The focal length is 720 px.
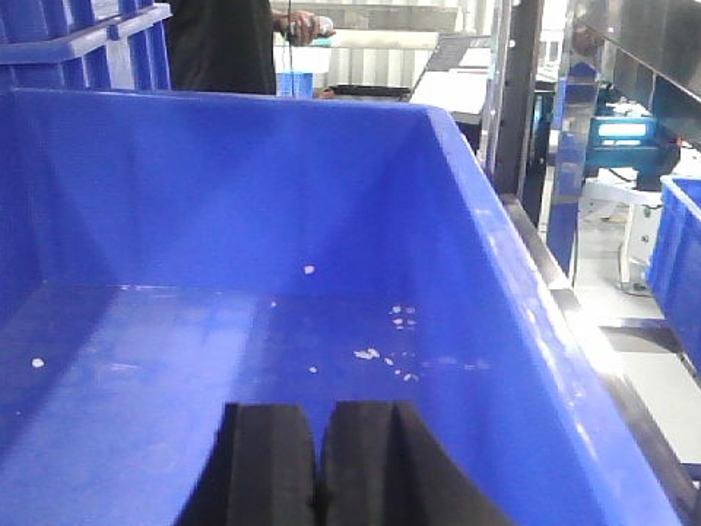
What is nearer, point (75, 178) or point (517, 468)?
point (517, 468)

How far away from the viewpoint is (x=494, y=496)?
0.275m

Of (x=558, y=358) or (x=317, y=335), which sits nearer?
(x=558, y=358)

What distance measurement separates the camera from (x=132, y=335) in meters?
0.544

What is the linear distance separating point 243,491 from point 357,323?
490 mm

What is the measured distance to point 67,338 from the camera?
536mm

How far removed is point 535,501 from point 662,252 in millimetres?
949

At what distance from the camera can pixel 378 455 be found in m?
0.098

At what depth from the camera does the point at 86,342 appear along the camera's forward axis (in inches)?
20.94

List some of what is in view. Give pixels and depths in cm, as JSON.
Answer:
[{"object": "blue bin", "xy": [492, 266], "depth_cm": 29.4}]

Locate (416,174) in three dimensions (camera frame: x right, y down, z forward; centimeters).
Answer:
(5.1, -6.7, 55.5)

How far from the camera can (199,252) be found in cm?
60.6

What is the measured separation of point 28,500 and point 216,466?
34.4 centimetres

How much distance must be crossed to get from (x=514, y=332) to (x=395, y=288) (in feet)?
1.192

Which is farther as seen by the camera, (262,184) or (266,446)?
(262,184)

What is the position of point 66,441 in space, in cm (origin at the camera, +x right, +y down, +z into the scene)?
(-17.0, 10.7, 43.0)

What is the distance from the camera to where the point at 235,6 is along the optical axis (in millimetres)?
1501

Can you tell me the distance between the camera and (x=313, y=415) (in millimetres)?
468
